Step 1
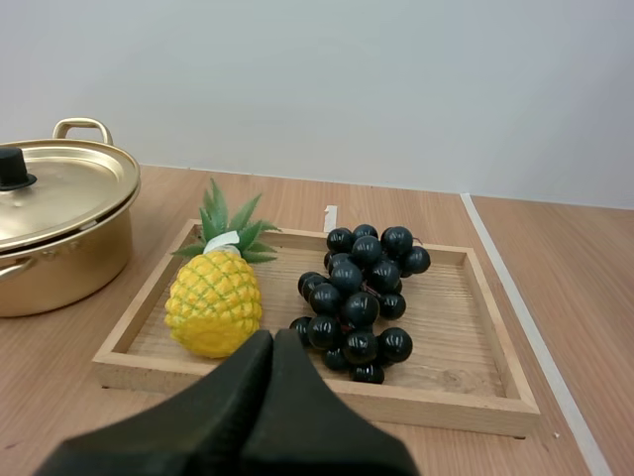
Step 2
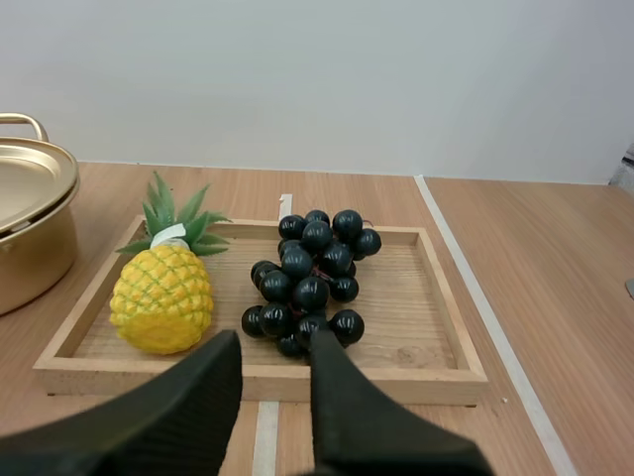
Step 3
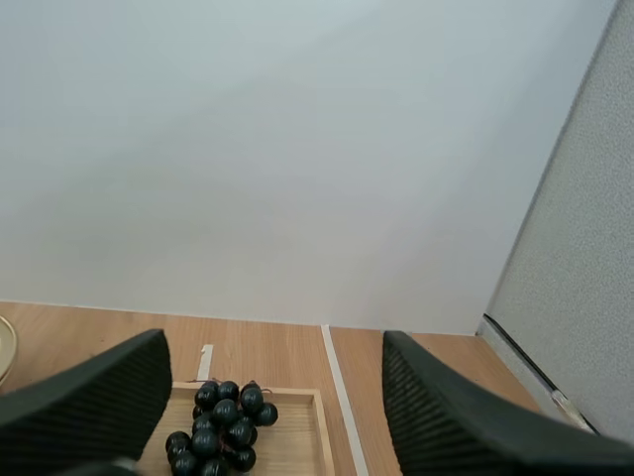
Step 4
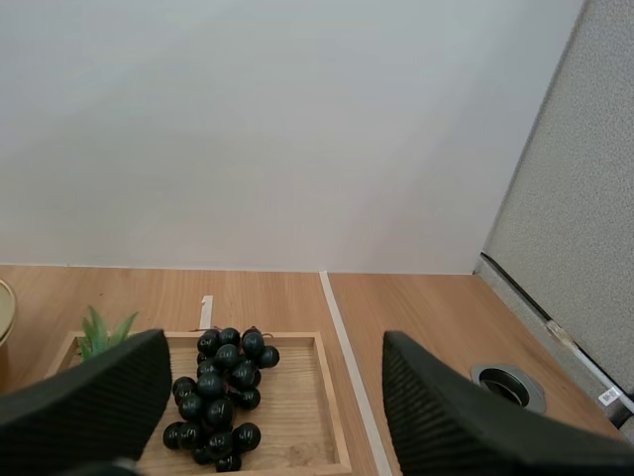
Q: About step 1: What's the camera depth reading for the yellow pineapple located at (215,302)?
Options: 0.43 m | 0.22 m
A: 0.22 m
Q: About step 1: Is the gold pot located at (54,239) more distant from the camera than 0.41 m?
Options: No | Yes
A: No
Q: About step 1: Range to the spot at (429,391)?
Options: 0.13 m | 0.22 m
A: 0.22 m
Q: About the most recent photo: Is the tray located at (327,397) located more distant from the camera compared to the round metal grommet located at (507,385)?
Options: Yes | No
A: No
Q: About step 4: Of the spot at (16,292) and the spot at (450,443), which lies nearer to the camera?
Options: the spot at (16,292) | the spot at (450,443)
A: the spot at (450,443)
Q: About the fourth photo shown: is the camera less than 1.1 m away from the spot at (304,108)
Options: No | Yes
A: Yes
